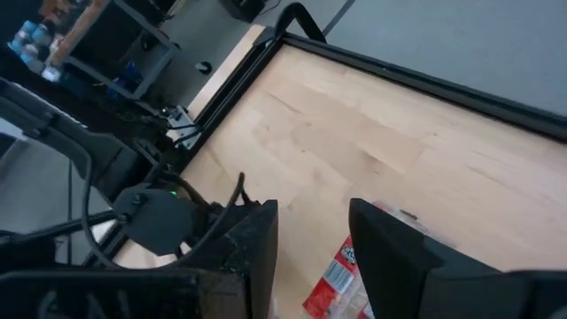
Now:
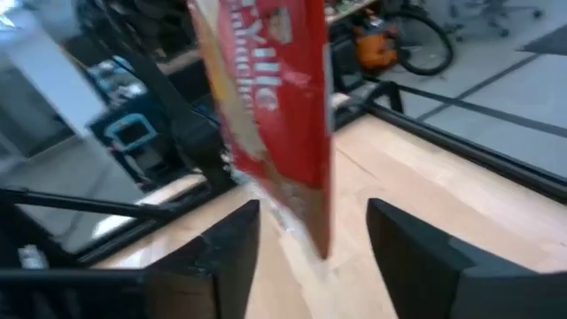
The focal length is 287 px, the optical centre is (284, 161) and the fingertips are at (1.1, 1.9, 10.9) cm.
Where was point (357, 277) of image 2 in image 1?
[306, 209]
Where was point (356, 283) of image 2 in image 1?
[306, 214]
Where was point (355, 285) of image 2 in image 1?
[305, 215]
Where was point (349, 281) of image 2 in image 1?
[301, 213]
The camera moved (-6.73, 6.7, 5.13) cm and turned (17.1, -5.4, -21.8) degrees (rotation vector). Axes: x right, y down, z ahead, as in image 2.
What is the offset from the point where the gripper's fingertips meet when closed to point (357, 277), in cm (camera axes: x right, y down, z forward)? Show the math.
In image 1: (306, 209)
Lens distortion: small
With the camera's turn undone = (306, 209) rotated by (-17.1, 5.4, 21.8) degrees = (298, 314)
Shift in x = 298 - 357 = -59 px
Pixels from centre = 298 - 284 = 14 px
Depth = (focal length * move right - pixels from centre * move ahead) / shift = (287 * (-6.73) - 14 * 5.13) / (-59) = (-1931.51 - 71.82) / (-59) = -2003.33 / (-59) = 34.0 cm
Right of the camera = (x - centre x) * depth / focal length = (357 - 284) * 34.0 / 287 = 8.6 cm
Down from the camera = (y - centre y) * depth / focal length = (277 - 161) * 34.0 / 287 = 13.7 cm
Offset = (right, down, depth) - fingertips = (8.6, 13.7, 34.0) - (1.1, 1.9, 10.9) = (7.5, 11.8, 23.1) cm
Between the fingers? no
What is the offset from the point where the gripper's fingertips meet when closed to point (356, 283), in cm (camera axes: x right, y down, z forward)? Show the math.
In image 1: (306, 214)
Lens distortion: small
With the camera's turn undone = (306, 214) rotated by (-17.1, 5.4, 21.8) degrees = (296, 320)
Shift in x = 296 - 356 = -60 px
Pixels from centre = 296 - 284 = 12 px
Depth = (focal length * move right - pixels from centre * move ahead) / shift = (287 * (-6.73) - 12 * 5.13) / (-60) = (-1931.51 - 61.56) / (-60) = -1993.07 / (-60) = 33.2 cm
Right of the camera: about 8.4 cm
Down from the camera: about 14.3 cm
Offset = (right, down, depth) - fingertips = (8.4, 14.3, 33.2) - (1.1, 1.9, 10.9) = (7.3, 12.4, 22.3) cm
Between the fingers? no
